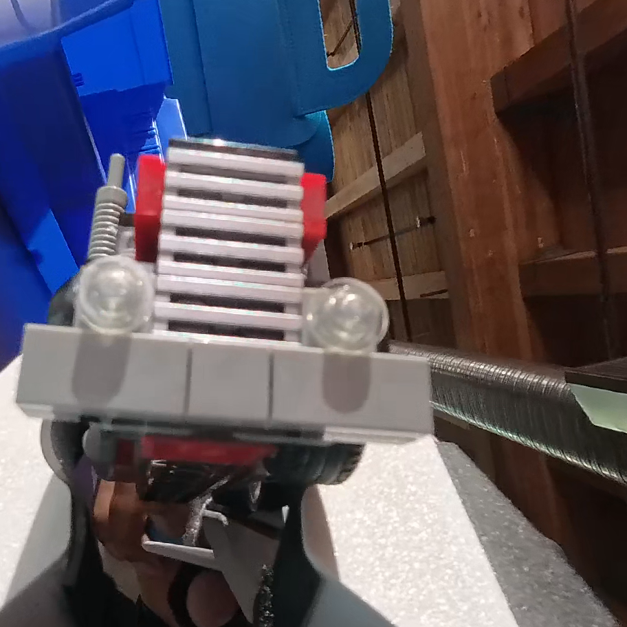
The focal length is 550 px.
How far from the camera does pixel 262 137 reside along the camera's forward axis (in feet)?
1.930

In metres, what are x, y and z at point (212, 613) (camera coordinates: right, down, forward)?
(-0.037, 0.108, 0.183)

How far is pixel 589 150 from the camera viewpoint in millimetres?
2998

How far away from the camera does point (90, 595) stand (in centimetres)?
22.3

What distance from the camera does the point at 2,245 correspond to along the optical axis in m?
0.222

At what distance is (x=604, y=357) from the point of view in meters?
4.071

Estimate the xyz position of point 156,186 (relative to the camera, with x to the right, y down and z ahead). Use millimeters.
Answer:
(-22, -17, 74)

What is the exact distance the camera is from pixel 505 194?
168.38 inches

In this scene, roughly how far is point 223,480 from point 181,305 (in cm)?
4.6

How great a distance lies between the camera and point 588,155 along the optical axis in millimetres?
3018

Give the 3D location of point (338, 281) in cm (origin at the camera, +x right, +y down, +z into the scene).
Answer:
(0.2, -0.3, 6.7)

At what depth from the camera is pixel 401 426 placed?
0.206 feet

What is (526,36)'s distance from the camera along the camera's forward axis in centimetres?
426.9
